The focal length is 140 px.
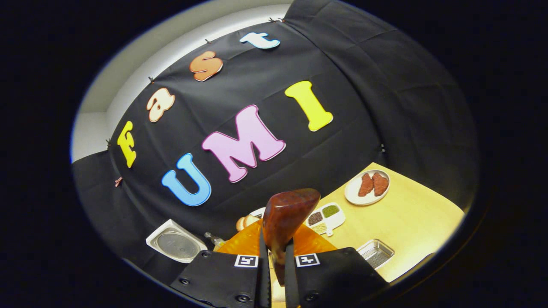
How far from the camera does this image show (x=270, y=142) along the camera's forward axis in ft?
2.24

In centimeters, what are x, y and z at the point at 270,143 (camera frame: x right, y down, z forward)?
(-2.3, -7.6, 68.5)

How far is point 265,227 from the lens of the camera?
0.283 ft

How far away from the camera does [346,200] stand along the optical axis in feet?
1.71

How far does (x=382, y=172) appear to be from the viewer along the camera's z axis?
46.2 cm

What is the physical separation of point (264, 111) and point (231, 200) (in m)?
0.58

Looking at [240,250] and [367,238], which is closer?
[240,250]

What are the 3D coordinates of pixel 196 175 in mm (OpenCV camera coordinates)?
(-440, 118, 669)

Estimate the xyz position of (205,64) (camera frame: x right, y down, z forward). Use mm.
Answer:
(-441, -661, 581)

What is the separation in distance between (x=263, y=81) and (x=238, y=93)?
0.529 ft

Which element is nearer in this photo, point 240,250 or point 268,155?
point 240,250

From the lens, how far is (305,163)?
2.355 feet

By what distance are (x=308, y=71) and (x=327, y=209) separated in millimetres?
860

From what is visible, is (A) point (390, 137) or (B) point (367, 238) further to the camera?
(A) point (390, 137)

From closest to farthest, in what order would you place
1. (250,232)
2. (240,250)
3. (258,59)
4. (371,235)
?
(240,250) → (250,232) → (371,235) → (258,59)

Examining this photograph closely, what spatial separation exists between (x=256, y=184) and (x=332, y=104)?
67.0 centimetres

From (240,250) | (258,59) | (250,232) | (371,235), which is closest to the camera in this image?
(240,250)

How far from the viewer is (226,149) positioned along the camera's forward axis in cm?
66.4

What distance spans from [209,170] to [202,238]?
2.114 ft

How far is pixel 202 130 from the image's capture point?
632 mm

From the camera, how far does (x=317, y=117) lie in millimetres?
697

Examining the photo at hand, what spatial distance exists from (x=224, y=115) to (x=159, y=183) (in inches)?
25.87

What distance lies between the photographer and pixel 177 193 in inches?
26.38
